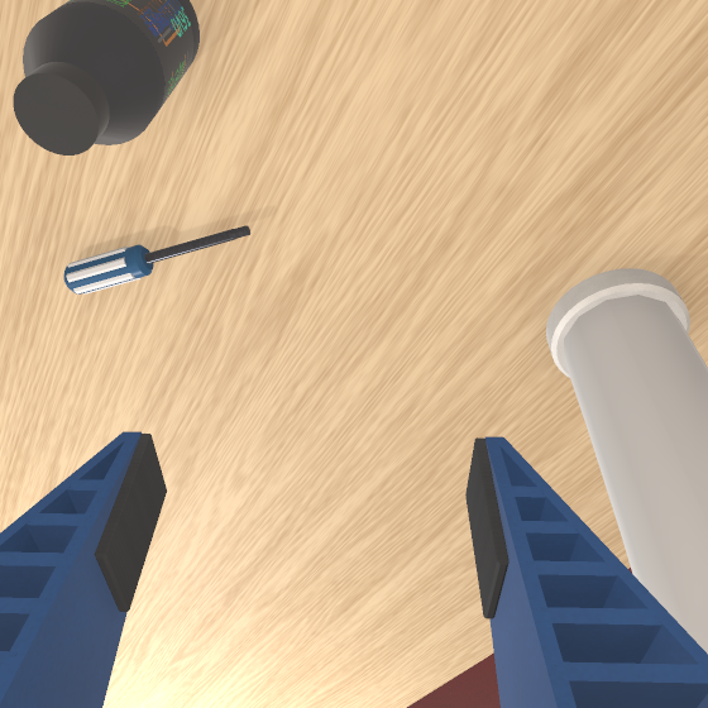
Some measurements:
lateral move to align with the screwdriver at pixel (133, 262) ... left: 13.4 cm
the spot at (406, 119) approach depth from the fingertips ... 26.8 cm
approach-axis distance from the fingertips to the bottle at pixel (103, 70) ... 16.3 cm
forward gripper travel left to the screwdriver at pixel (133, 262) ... 25.3 cm
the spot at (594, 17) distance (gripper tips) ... 29.5 cm
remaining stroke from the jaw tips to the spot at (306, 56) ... 26.7 cm
